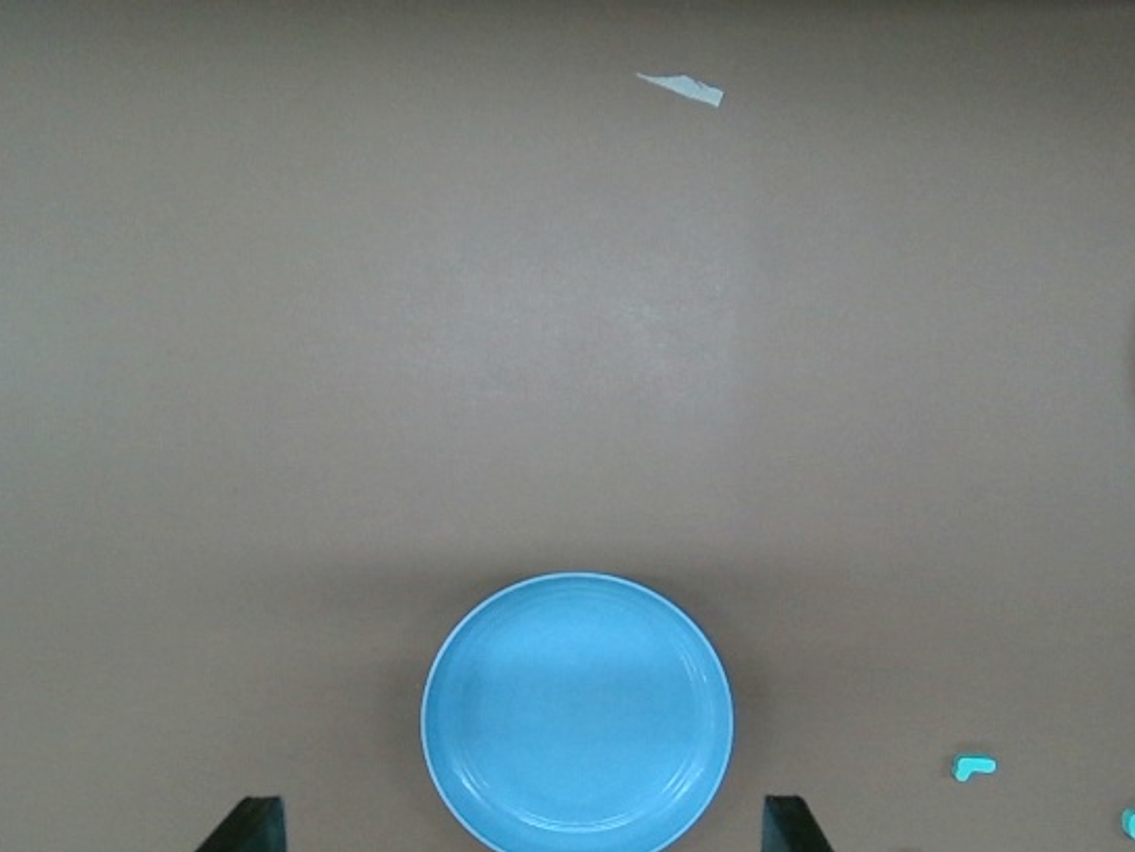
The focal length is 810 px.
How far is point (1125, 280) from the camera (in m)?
0.502
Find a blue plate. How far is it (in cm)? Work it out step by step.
Pixel: (577, 703)
Edge pixels: (421, 722), (732, 722)
Size in pixels = 732 − 421 = 311 px
Real size ≈ 19.7 cm
Distance from the camera = focal length × real size / size in pixels = 810 × 19.7 / 311 = 51.3 cm
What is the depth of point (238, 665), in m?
0.534
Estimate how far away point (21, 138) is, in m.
0.499
